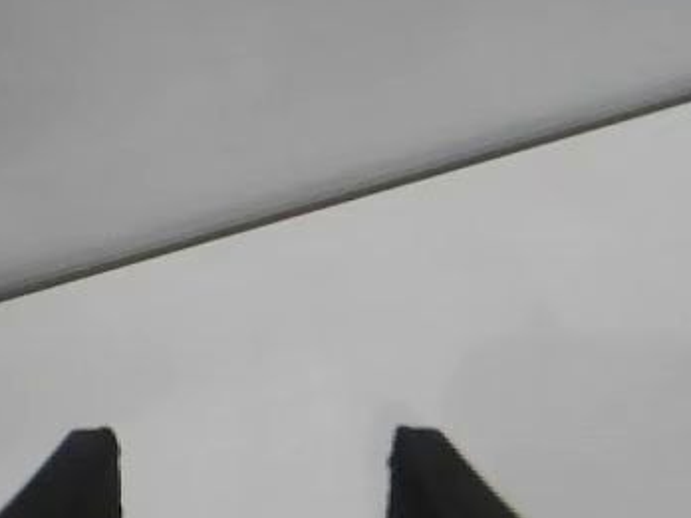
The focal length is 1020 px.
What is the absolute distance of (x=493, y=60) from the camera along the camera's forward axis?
0.321 metres

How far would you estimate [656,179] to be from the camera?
366 mm

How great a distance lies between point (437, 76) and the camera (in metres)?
0.317

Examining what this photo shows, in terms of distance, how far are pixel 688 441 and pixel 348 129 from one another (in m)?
0.140

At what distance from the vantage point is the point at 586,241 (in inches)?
13.72

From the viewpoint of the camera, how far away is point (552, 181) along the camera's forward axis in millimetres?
357

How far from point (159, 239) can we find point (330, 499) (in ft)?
0.329

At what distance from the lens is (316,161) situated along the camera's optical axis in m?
0.331

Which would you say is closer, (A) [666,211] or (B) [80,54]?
(B) [80,54]

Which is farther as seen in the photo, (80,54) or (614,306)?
(614,306)

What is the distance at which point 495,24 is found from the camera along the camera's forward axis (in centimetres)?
30.4

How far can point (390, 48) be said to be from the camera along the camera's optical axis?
29.2 cm

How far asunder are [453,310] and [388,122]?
6.3 centimetres

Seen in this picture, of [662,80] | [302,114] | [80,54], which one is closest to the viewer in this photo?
[80,54]

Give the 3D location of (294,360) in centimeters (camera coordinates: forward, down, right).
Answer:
(30.9, 3.1, -1.5)

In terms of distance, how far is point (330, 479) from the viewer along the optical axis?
11.58 inches

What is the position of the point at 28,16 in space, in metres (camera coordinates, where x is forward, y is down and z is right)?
(0.221, -0.053, -0.070)

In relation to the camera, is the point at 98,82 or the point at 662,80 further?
the point at 662,80

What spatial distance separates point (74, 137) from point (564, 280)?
0.164 meters

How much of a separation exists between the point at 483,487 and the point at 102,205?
0.219 metres

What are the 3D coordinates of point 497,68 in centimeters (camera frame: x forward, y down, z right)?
(32.7, -6.0, 4.7)

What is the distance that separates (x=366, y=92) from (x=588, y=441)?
124mm

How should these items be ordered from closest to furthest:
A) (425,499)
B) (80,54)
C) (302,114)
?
1. (425,499)
2. (80,54)
3. (302,114)
